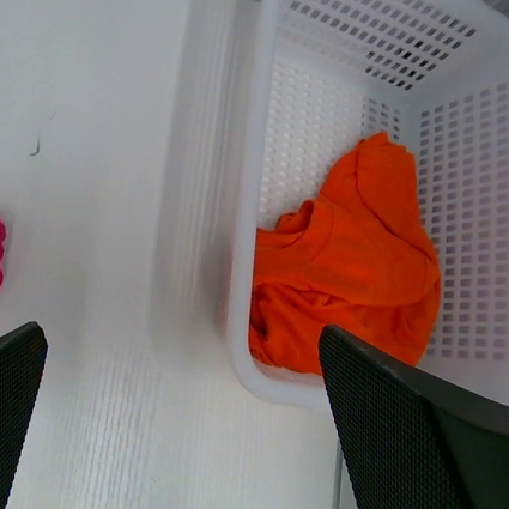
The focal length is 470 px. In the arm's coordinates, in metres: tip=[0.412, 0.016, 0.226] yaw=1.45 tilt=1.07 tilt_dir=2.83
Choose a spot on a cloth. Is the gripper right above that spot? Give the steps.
Cloth: at (349, 262)
Going straight down, the gripper lands at: (90, 342)
Offset right in the picture ≈ 0.191 m
Offset up in the picture ≈ 0.062 m
Picture right, in the arm's axes = (cos(yaw), sin(yaw)) = (cos(1.45), sin(1.45)) = (0.121, 0.993)
Picture up, in the arm's axes = (-sin(yaw), cos(yaw)) = (-0.993, 0.121)
Move = offset right * picture right + offset up * picture up = 0.191 * (0.121, 0.993) + 0.062 * (-0.993, 0.121) = (-0.038, 0.197) m
New position = tip + move = (0.412, 0.016) + (-0.038, 0.197) = (0.374, 0.213) m
Length of the move = sqrt((-0.038)^2 + 0.197^2) = 0.201 m
Lined up (within 0.02 m)? 0.201 >= 0.02, so no
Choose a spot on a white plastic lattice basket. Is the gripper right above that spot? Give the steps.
White plastic lattice basket: at (423, 65)
Going straight down, the gripper lands at: (90, 342)
Offset right in the picture ≈ 0.300 m
Offset up in the picture ≈ 0.265 m
Picture right, in the arm's axes = (cos(yaw), sin(yaw)) = (cos(1.45), sin(1.45)) = (0.121, 0.993)
Picture up, in the arm's axes = (-sin(yaw), cos(yaw)) = (-0.993, 0.121)
Move = offset right * picture right + offset up * picture up = 0.300 * (0.121, 0.993) + 0.265 * (-0.993, 0.121) = (-0.227, 0.330) m
New position = tip + move = (0.412, 0.016) + (-0.227, 0.330) = (0.185, 0.346) m
Length of the move = sqrt((-0.227)^2 + 0.330^2) = 0.401 m
Lined up (within 0.02 m)? 0.401 >= 0.02, so no
